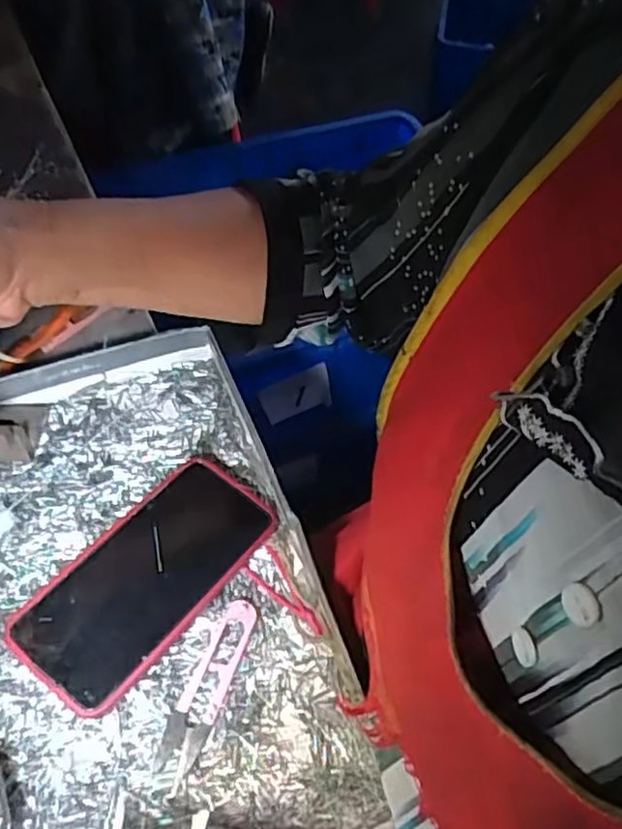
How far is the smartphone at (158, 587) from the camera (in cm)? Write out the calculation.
Edge pixels: (44, 682), (243, 483)
Real size parallel to the image plane ≈ 17.1 cm
Apparent size = √((243 - 44)² + (682 - 483)²) = 281 px
Focal length ≈ 670 px
Depth = focal length · real size / apparent size = 670 · 17.1 / 281 = 40.8 cm
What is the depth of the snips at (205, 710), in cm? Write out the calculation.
Edge pixels: (250, 601), (158, 791)
Real size parallel to the image plane ≈ 12.1 cm
Apparent size = √((250 - 158)² + (791 - 601)²) = 211 px
Depth = focal length · real size / apparent size = 670 · 12.1 / 211 = 38.4 cm
